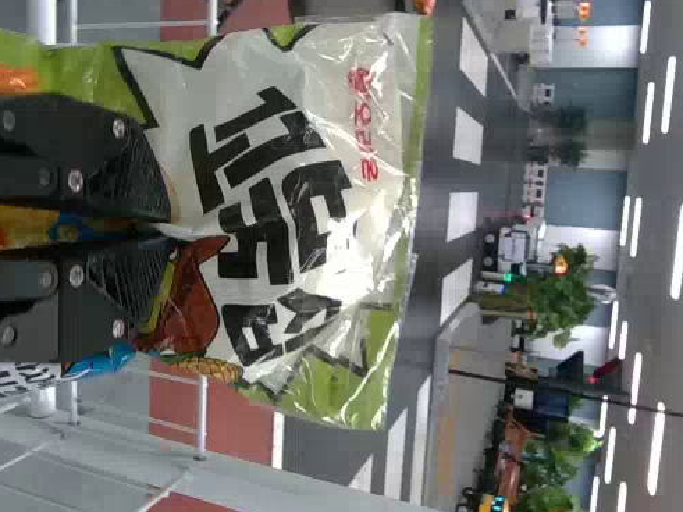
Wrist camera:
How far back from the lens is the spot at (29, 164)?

11.8 centimeters.

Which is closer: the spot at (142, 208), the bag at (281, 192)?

The spot at (142, 208).

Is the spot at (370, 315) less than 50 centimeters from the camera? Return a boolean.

True

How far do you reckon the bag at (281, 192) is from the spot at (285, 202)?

0.4 centimeters.

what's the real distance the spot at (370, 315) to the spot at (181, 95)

10.5 centimeters.

